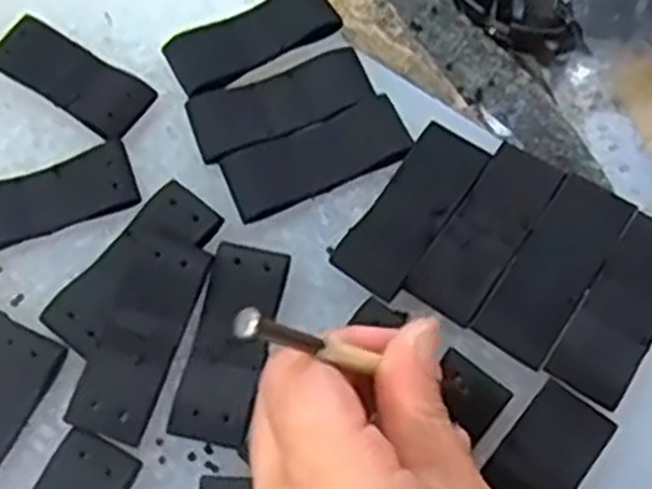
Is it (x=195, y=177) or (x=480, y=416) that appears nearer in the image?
(x=480, y=416)

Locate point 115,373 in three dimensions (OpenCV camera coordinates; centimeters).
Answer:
(-6.8, 4.1, 27.8)

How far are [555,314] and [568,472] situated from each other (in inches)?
2.02

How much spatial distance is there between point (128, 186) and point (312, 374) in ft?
0.418

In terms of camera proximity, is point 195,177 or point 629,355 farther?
point 195,177

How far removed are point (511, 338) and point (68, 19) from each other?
0.693 feet

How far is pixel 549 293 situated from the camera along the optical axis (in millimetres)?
286

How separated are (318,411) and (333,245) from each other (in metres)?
0.103

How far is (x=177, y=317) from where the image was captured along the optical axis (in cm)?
28.3

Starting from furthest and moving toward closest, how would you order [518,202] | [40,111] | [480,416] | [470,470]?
[40,111] → [518,202] → [480,416] → [470,470]

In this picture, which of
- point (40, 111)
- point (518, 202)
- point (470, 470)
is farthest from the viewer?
point (40, 111)

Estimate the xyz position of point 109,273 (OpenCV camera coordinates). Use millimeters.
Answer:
(-73, 10, 294)

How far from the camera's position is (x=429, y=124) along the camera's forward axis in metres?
0.311

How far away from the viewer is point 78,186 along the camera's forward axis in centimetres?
30.9

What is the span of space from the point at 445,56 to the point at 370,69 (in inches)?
1.83

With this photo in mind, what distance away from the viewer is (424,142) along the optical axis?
31.0 cm

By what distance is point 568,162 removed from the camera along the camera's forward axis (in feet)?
1.094

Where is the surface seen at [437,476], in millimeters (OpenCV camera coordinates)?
(28, 58, 216)

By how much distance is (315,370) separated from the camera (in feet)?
0.700

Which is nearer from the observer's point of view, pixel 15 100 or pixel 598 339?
pixel 598 339

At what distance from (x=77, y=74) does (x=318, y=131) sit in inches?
3.77

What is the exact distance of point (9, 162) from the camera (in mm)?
321

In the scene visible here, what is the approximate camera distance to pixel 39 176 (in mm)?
315
